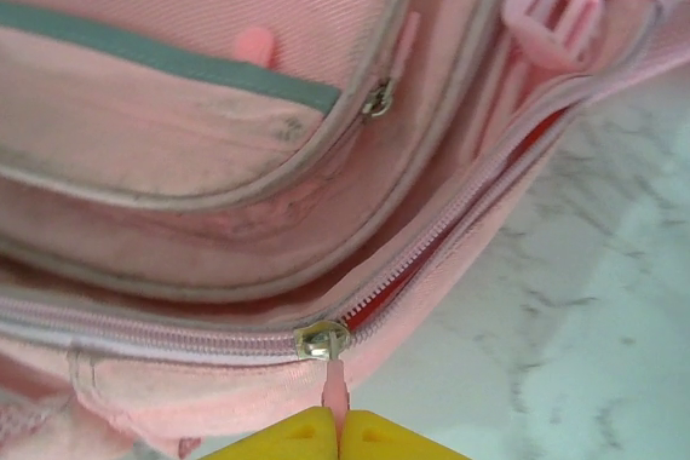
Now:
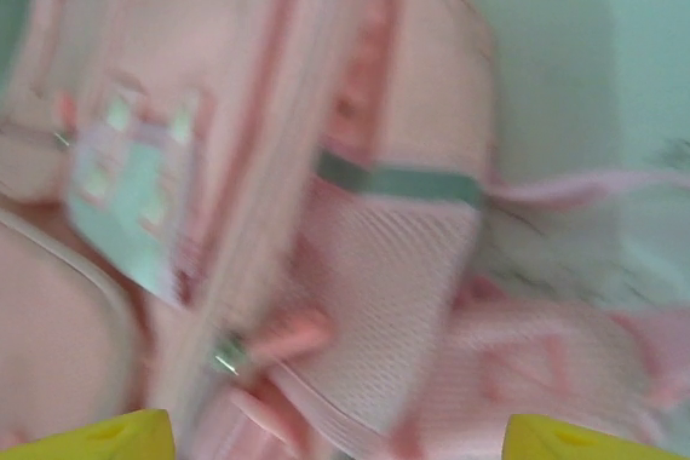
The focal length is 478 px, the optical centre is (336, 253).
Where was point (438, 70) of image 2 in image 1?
out of view
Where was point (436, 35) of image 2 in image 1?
out of view
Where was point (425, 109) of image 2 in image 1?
out of view
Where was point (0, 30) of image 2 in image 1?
out of view
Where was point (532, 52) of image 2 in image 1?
out of view
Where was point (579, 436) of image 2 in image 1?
on the gripper
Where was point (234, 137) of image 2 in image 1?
out of view
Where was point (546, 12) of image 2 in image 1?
out of view
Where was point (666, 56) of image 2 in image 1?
out of view
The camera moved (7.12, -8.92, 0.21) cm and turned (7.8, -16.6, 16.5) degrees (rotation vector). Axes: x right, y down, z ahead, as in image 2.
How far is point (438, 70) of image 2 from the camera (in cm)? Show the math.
Same point in image 1: out of view, so can't triangulate
Depth: about 15.4 cm
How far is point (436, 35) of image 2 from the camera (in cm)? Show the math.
Same point in image 1: out of view, so can't triangulate
Depth: about 15.5 cm
